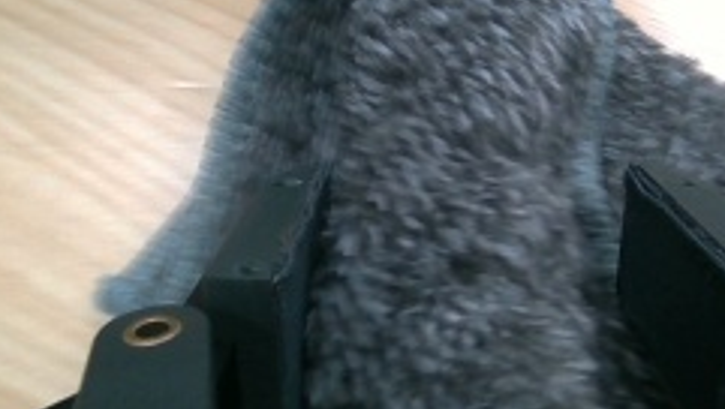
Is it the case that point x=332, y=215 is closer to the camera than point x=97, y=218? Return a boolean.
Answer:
true
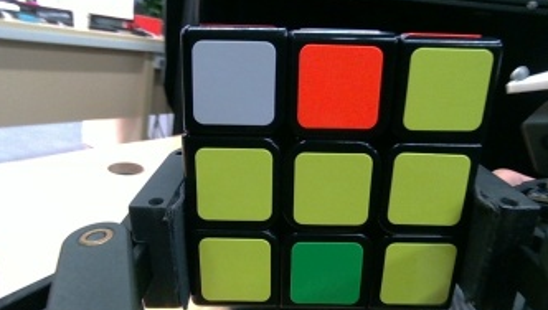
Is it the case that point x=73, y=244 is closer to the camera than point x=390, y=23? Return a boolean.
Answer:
true
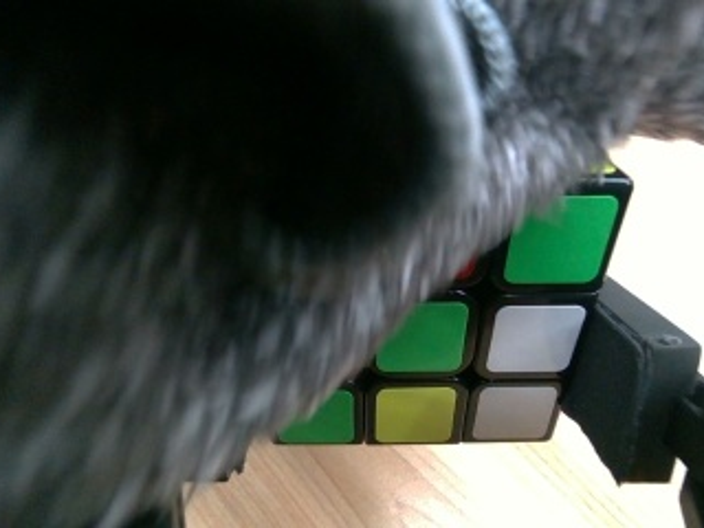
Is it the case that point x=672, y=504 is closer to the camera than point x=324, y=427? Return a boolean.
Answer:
false
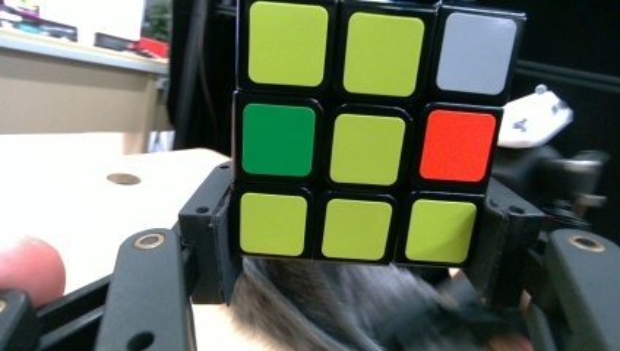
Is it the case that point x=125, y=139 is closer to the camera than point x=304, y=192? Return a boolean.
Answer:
false
